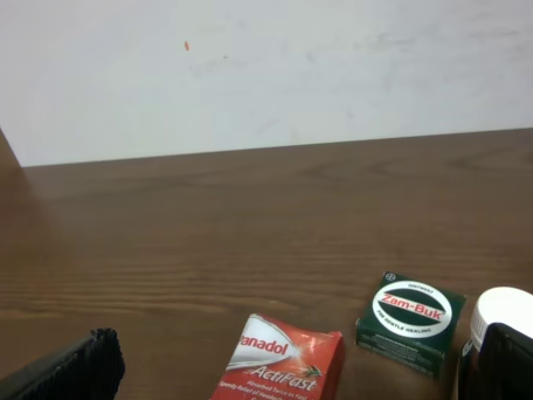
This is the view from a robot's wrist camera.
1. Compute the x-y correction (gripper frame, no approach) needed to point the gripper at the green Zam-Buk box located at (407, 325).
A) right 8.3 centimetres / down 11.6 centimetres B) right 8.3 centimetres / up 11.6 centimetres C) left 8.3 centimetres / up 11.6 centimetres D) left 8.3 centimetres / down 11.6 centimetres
A
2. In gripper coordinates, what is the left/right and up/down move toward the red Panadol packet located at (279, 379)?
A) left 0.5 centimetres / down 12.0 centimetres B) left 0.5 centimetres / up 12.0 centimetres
A
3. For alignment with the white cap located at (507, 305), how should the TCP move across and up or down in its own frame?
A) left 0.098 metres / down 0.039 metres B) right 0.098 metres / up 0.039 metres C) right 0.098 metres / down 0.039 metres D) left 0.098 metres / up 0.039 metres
C
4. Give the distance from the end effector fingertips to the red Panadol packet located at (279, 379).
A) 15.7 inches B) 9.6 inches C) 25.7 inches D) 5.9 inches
D
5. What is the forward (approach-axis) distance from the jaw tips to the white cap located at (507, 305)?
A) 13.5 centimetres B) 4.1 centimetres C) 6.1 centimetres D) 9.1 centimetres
C
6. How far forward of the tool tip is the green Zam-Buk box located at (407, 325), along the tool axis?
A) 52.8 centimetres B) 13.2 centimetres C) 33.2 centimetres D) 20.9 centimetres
B
